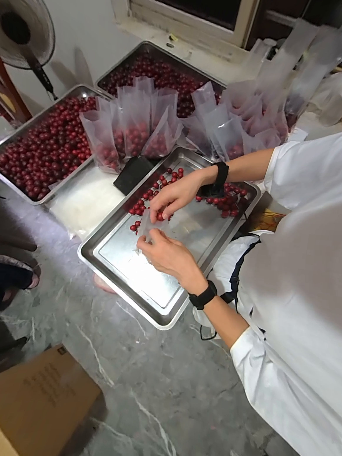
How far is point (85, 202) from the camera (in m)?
0.638
